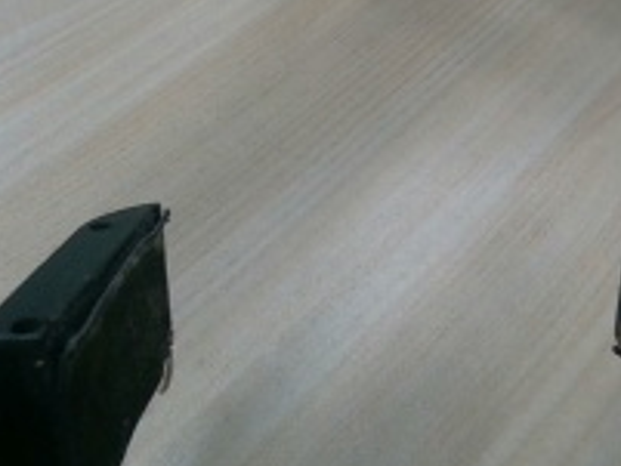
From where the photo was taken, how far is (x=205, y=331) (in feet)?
0.443

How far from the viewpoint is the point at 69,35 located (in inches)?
6.99

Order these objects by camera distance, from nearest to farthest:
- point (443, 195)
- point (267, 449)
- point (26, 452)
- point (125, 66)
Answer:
1. point (26, 452)
2. point (267, 449)
3. point (443, 195)
4. point (125, 66)

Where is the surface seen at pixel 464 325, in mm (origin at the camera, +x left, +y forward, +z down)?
(-31, 134, 18)

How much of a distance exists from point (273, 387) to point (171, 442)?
21 mm

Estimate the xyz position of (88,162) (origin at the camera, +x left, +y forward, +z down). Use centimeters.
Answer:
(5.1, 15.7, -1.7)

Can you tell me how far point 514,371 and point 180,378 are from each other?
64 millimetres

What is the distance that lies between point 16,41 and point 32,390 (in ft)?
0.450

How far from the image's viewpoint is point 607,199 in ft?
0.483

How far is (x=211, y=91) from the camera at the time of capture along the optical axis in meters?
0.166

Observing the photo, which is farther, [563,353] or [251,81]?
[251,81]

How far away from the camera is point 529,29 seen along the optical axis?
0.174 m

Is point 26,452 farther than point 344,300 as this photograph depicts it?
No

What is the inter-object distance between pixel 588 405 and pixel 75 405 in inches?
3.74

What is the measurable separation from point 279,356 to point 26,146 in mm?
80

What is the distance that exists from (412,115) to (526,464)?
82 millimetres

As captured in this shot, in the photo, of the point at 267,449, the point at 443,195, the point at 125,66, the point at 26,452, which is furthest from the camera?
the point at 125,66

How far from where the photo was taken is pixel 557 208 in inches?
5.76

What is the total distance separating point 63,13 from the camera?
7.15 inches

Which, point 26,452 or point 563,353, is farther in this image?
point 563,353

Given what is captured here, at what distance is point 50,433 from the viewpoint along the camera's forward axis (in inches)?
2.68

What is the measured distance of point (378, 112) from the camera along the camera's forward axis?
0.161 m

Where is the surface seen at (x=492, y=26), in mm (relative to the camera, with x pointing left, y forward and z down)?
(-49, 175, -56)
